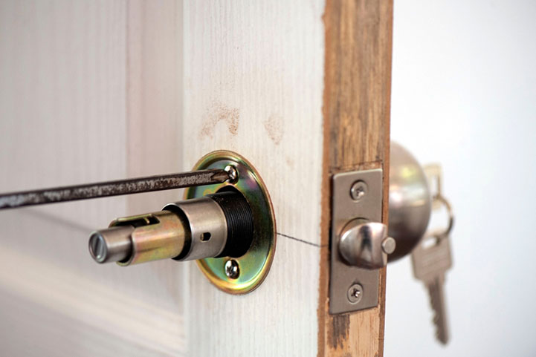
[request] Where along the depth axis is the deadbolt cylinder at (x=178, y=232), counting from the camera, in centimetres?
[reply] 37.9cm
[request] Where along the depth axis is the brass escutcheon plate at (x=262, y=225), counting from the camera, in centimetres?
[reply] 39.6cm
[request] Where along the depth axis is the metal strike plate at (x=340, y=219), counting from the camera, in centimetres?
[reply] 36.6cm
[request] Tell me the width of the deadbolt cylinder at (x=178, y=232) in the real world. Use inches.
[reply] 0.9in
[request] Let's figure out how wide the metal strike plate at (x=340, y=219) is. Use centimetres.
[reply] 2.1cm
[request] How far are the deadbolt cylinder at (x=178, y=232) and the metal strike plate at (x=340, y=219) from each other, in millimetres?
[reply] 66mm
